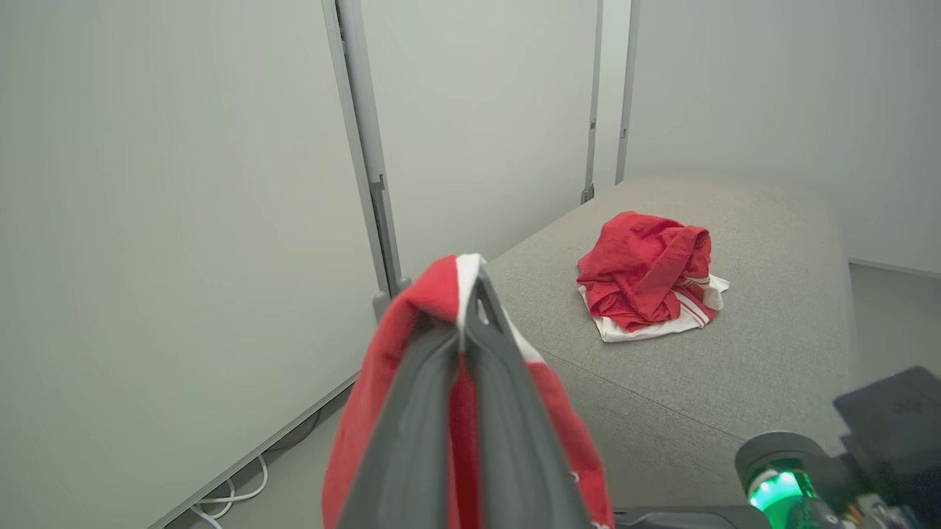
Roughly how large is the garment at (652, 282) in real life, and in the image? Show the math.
Actual span ≈ 15.8 cm
Endpoints: (639, 214), (663, 334)
Span in the image = √((663 − 639)² + (334 − 214)²) = 122 px
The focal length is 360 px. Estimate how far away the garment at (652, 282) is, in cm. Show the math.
Depth = focal length × actual span ÷ span in the image = 360 × 15.8 ÷ 122 = 46.6 cm
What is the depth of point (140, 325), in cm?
49.3
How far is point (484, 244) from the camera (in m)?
1.123
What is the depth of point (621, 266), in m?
0.471
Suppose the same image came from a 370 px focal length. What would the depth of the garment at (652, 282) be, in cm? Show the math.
Depth = focal length × actual span ÷ span in the image = 370 × 15.8 ÷ 122 = 47.9 cm
